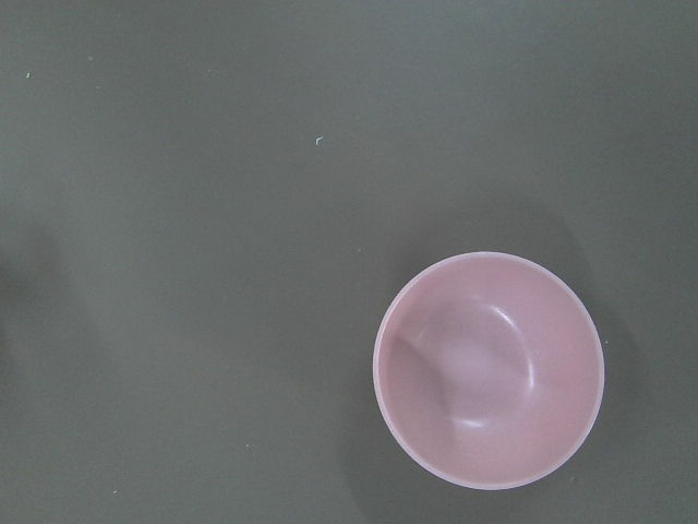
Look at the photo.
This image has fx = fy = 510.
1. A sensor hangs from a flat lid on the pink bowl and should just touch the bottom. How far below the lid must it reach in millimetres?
44 mm
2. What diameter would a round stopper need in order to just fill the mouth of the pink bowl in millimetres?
131 mm
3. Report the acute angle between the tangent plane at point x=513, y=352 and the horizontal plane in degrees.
9°
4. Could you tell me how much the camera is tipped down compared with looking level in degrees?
82°
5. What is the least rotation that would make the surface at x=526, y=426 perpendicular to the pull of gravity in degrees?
58°
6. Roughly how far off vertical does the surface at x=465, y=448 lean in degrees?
33°
